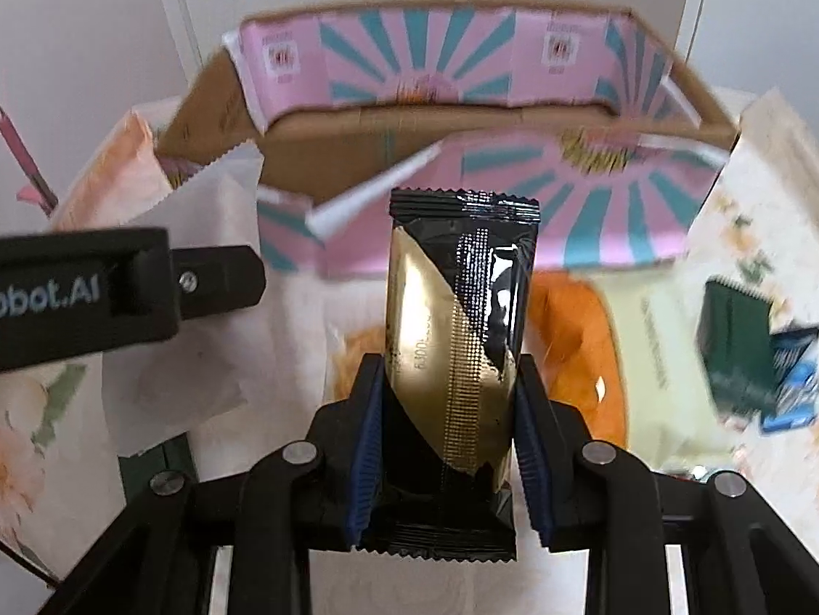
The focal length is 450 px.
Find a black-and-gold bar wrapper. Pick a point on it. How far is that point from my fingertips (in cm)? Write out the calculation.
Where the fingertips would meet: at (448, 378), depth ≈ 12.9 cm
Black-and-gold bar wrapper: at (462, 249), depth ≈ 10.9 cm
Ahead = object depth - fingertip depth = 10.9 - 12.9 = -2.0 cm
Right of the fingertips ≈ 0.3 cm
Down from the fingertips ≈ -3.8 cm
Total distance = √(ahead² + right² + down²) = √((-2.0)² + 0.3² + (-3.8)²) = 4.3 cm
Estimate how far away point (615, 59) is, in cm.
31.9
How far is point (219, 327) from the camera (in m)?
0.118
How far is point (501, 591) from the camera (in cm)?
14.7
